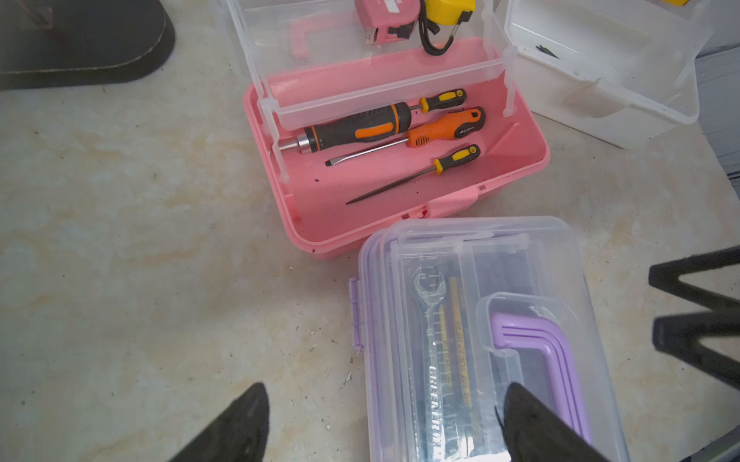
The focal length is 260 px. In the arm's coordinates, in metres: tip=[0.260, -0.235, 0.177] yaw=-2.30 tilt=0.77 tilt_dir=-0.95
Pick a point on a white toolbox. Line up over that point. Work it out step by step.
White toolbox: at (601, 99)
Going straight down, the gripper lands at: (342, 347)
Offset right in the picture ≈ 0.289 m
Offset up in the picture ≈ 0.257 m
Picture right, in the arm's axes = (cos(yaw), sin(yaw)) = (cos(-2.30), sin(-2.30)) = (-0.666, -0.746)
Picture up, in the arm's axes = (-sin(yaw), cos(yaw)) = (0.746, -0.666)
Move = offset right × picture right + offset up × picture up = 0.289 × (-0.666, -0.746) + 0.257 × (0.746, -0.666) = (-0.001, -0.387) m
Target = tip + move = (0.260, -0.235) + (-0.001, -0.387) = (0.259, -0.622) m
Distance to move = √((-0.001)² + (-0.387)²) = 0.387 m
Lined up before the move (within 0.02 m)? 0.387 ≥ 0.02, so no
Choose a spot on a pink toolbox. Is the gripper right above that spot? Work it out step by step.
Pink toolbox: at (320, 216)
Going straight down, the gripper lands at: (342, 347)
Offset right in the picture ≈ -0.027 m
Offset up in the picture ≈ 0.122 m
Picture right, in the arm's axes = (cos(yaw), sin(yaw)) = (cos(-2.30), sin(-2.30)) = (-0.666, -0.746)
Picture up, in the arm's axes = (-sin(yaw), cos(yaw)) = (0.746, -0.666)
Move = offset right × picture right + offset up × picture up = -0.027 × (-0.666, -0.746) + 0.122 × (0.746, -0.666) = (0.109, -0.061) m
Target = tip + move = (0.260, -0.235) + (0.109, -0.061) = (0.369, -0.296) m
Distance to move = √(0.109² + (-0.061)²) = 0.125 m
Lined up (within 0.02 m)? 0.125 ≥ 0.02, so no
